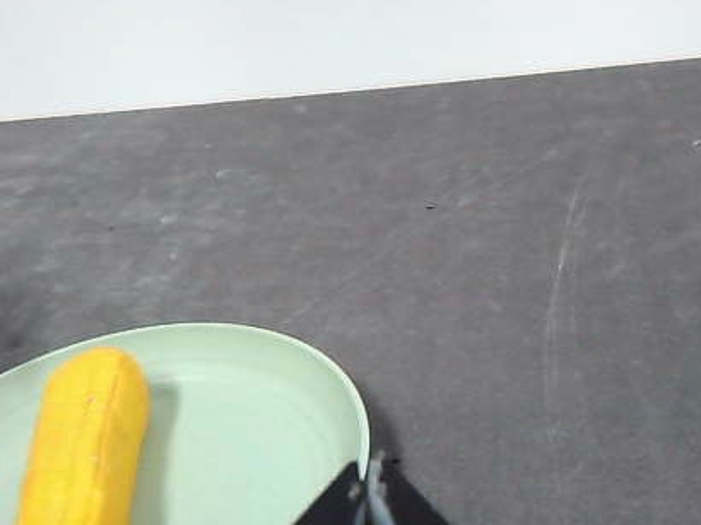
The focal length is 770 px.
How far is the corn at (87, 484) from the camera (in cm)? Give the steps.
Actual size ≈ 3.7 cm
Edges: (29, 473), (133, 493)
Size in the image = √((133 - 29)² + (493 - 473)²) = 106 px
Depth = focal length × actual size / size in the image = 770 × 3.7 / 106 = 26.9 cm
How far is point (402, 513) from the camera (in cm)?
10.8
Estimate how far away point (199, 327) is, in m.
0.372
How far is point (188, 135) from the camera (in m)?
0.705
